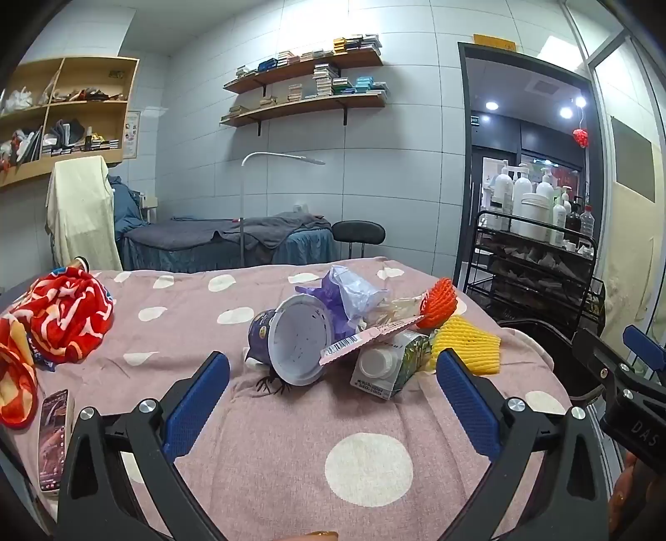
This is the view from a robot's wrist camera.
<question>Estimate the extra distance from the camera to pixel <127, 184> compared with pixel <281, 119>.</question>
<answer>approx. 0.43 m</answer>
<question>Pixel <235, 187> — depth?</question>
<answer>approx. 1.83 m</answer>
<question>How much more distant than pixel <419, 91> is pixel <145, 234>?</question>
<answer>approx. 0.31 m</answer>
